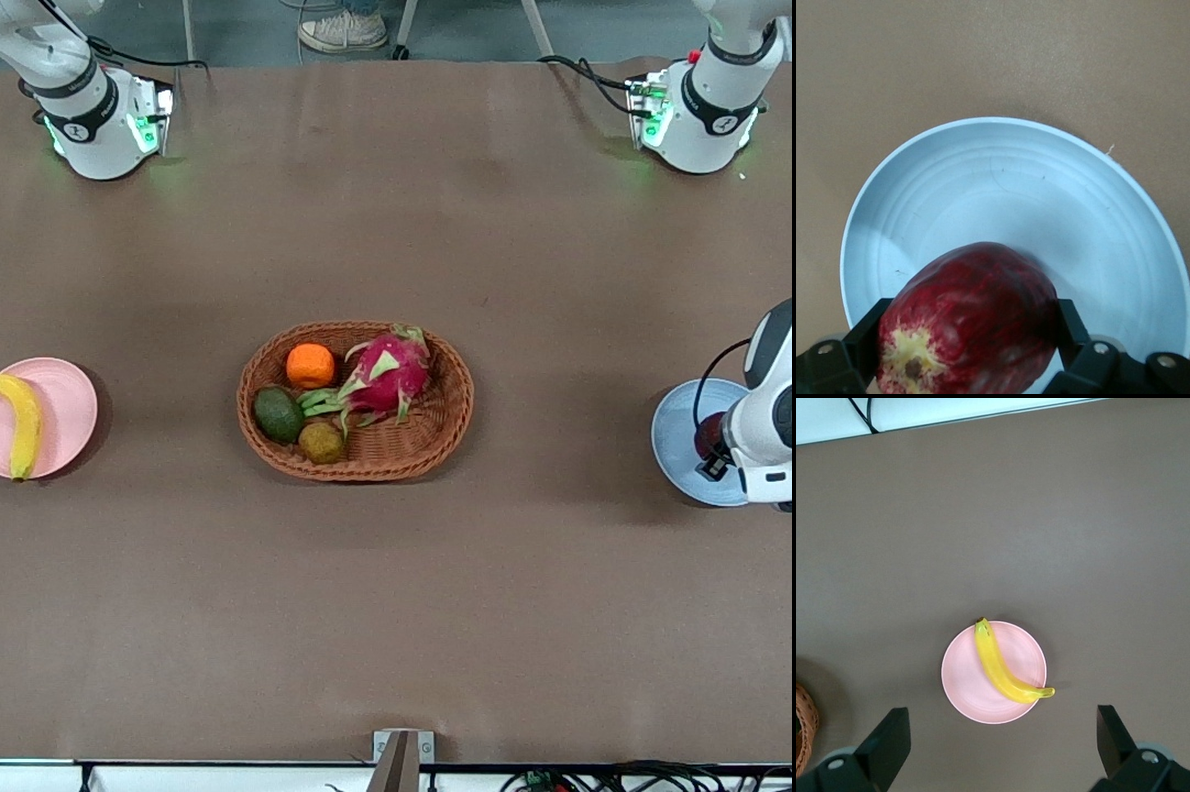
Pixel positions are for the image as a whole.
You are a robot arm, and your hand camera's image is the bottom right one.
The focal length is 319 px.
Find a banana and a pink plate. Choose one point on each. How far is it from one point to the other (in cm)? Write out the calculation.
Banana: pixel (1004, 674), depth ≈ 58.0 cm
Pink plate: pixel (964, 686), depth ≈ 60.9 cm
Difference in the image plane ≈ 8.4 cm
Depth difference = 60.9 − 58.0 = 2.9 cm
Straight-line distance = √(difference in the image plane² + depth difference²) = √(8.4² + 2.9²) = 8.9 cm
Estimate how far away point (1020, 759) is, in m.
0.632
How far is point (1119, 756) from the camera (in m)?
0.113
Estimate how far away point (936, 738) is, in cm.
62.2
